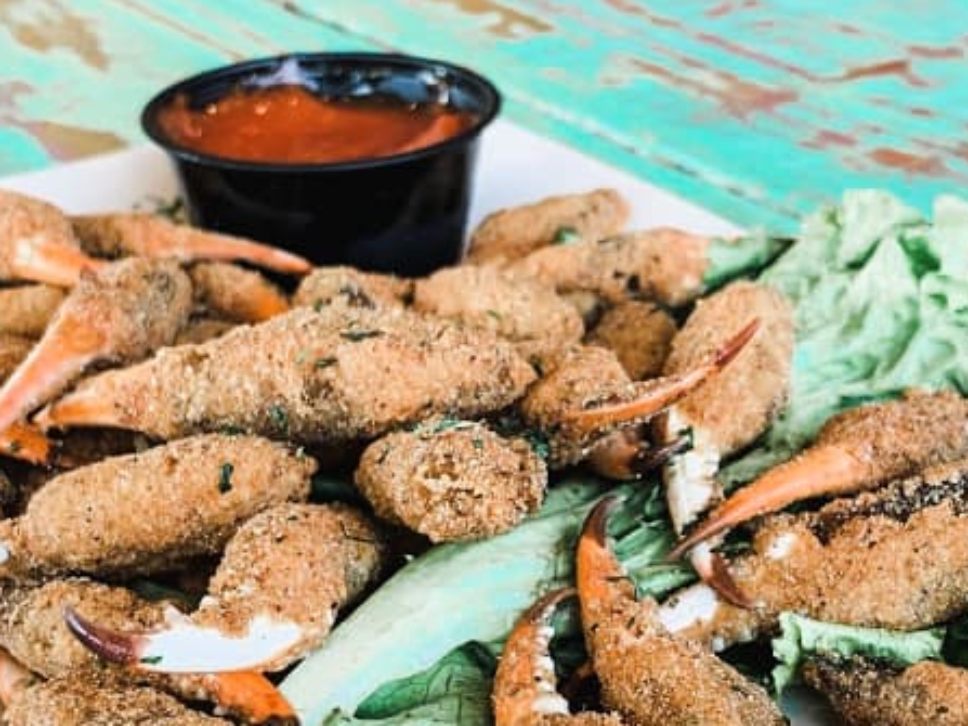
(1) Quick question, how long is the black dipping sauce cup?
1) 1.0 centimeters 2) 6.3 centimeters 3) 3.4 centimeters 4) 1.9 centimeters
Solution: 2
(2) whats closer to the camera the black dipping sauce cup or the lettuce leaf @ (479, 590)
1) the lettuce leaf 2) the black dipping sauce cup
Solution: 1
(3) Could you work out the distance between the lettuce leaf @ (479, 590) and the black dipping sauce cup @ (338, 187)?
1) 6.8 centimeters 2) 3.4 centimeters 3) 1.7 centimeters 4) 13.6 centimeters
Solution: 4
